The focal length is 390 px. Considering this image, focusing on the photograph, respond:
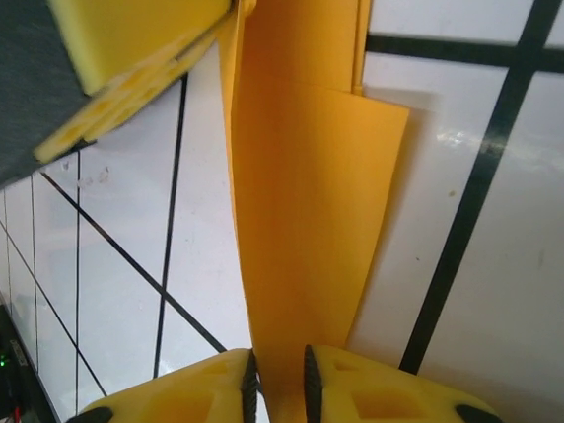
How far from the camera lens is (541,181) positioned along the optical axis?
64mm

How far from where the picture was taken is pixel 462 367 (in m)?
0.075

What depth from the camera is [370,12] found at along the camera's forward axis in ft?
0.269

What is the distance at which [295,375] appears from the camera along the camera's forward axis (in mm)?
99

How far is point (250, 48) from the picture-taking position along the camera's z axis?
9.7 centimetres

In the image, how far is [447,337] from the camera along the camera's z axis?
3.03 inches

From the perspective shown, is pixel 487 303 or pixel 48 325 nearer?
pixel 487 303

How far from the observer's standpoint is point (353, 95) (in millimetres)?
85

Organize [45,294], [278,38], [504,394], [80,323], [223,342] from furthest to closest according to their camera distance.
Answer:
[45,294]
[80,323]
[223,342]
[278,38]
[504,394]

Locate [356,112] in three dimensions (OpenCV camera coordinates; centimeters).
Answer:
(1.6, -2.1, 8.4)

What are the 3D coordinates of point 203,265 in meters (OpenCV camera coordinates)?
(-0.028, 0.019, 0.136)

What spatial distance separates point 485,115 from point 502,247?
23mm

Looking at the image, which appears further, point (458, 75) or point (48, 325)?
point (48, 325)

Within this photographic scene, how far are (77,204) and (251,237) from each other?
6.49 inches

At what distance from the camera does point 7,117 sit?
0.256 feet

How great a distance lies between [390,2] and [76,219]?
0.211 metres

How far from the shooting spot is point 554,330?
0.211 ft

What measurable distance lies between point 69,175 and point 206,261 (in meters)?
0.141

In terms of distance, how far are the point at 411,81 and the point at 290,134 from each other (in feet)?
0.101

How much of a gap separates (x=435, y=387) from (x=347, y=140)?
0.170ft

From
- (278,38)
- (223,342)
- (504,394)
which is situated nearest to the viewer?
(504,394)

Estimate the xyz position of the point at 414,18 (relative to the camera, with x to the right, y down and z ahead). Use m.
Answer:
(0.025, -0.037, 0.076)

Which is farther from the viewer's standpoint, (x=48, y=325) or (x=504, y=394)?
(x=48, y=325)
